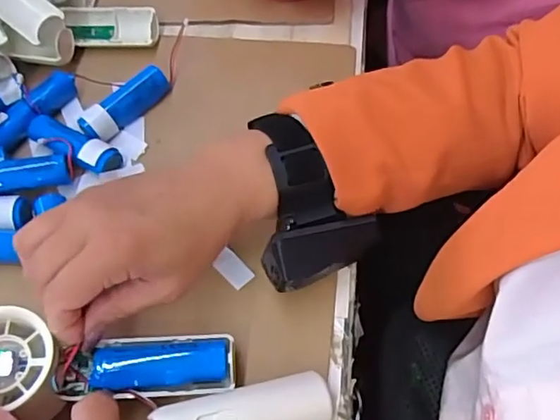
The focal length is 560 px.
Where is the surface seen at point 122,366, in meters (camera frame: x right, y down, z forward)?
(-0.086, 0.086, 0.305)

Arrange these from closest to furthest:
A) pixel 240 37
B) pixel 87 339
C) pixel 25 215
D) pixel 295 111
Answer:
1. pixel 87 339
2. pixel 295 111
3. pixel 25 215
4. pixel 240 37

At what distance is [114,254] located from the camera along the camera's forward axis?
10.69 inches

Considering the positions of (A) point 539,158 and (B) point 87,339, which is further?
(B) point 87,339

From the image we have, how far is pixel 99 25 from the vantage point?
46.1 centimetres

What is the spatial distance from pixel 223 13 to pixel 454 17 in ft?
0.666

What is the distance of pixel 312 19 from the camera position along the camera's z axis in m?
0.462

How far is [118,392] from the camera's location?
304mm

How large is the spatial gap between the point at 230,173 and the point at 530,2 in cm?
29.2

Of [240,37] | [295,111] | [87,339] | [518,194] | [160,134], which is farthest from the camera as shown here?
[240,37]

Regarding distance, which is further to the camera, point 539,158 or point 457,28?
point 457,28

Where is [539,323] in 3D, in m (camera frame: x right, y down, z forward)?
(0.118, 0.052, 0.252)

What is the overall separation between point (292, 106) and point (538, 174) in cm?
14.7

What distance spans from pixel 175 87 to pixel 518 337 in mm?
303

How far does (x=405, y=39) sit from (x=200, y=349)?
0.392 metres

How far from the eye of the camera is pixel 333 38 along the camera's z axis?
0.452 meters

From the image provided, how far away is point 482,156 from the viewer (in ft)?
1.111

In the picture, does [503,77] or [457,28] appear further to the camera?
[457,28]

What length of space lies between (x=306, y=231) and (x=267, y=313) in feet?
0.199

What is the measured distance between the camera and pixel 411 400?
398 mm

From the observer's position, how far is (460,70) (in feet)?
1.121

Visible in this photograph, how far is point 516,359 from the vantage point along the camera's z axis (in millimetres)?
255

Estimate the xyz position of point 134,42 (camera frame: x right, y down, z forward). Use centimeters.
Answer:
(-11.8, -13.6, 45.1)
